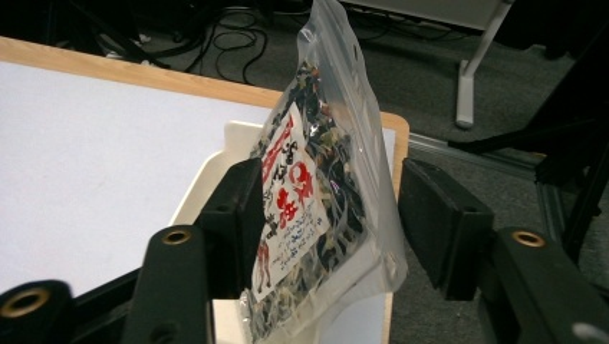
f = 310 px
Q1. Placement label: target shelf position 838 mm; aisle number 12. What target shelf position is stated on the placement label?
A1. The stated target shelf position is 838 mm.

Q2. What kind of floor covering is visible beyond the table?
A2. Dark grey carpet.

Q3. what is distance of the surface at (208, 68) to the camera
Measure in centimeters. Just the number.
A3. 149.5

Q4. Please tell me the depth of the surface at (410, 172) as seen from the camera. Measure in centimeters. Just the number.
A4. 9.5

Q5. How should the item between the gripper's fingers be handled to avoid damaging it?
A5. It should be gripped gently but securely, as the thin plastic could tear or its contents could be crushed.

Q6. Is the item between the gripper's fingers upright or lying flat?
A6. It is upright, with a slight tilt.

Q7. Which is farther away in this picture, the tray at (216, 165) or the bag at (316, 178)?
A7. tray

